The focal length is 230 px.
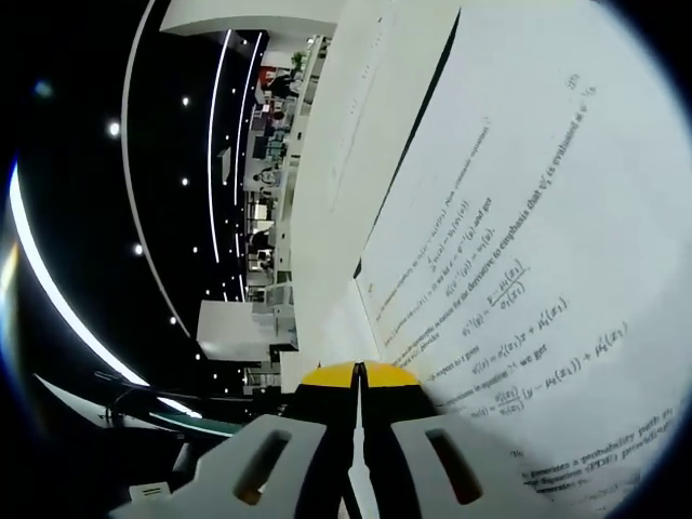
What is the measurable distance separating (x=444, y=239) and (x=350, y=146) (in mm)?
180

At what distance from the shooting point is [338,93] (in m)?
0.284

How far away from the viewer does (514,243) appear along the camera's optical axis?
4.8 cm

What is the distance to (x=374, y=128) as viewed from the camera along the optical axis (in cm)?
15.9

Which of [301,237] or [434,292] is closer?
[434,292]

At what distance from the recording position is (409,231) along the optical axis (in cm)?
9.6

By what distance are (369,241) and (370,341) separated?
0.061 metres

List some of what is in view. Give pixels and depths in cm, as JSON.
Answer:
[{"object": "printed page", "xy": [518, 248], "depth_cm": 4.7}]

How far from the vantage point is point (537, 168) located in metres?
0.039

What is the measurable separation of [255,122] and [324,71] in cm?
456.6

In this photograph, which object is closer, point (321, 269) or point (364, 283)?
point (364, 283)

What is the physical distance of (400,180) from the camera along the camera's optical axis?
0.348ft

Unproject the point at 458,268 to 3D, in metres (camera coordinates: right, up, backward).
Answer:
(0.033, -0.001, -0.067)

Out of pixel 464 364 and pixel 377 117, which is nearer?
pixel 464 364

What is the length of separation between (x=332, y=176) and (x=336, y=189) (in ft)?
0.118

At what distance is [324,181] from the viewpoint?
12.55 inches

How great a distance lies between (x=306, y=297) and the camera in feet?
1.456

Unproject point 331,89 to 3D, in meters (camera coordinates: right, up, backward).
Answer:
(-0.046, 0.339, -0.345)
